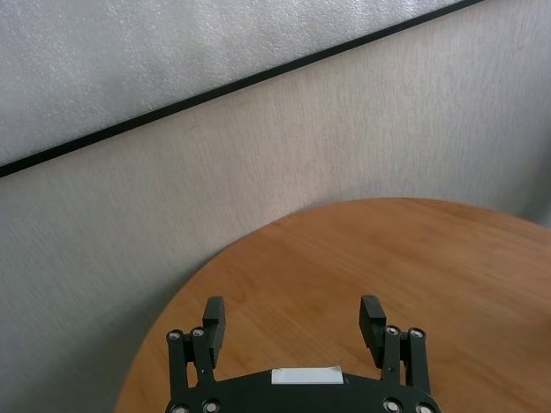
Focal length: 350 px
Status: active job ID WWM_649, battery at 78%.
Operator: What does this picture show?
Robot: It shows a black two-fingered gripper in front of an empty, curved wooden tabletop beside a pale grey wall-like surface.
Operator: Can you estimate how far the surface at (34, 335) is from the table at (451, 258) (inches)? Return JSON.
Robot: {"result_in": 23.3}
Operator: Which has the lower depth value, the surface at (313, 221) or the table at (451, 258)? Return JSON.
Robot: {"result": "table at (451, 258)"}
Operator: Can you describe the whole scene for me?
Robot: A round-edged wooden surface, like a tabletop, sits next to a pale grey wall-like panel with a dark strip running diagonally above it. Two black gripper fingers reach in from the bottom edge, with a white label on the part between them. Nothing is resting on the wooden surface that can be seen.
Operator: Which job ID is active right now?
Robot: WWM_649
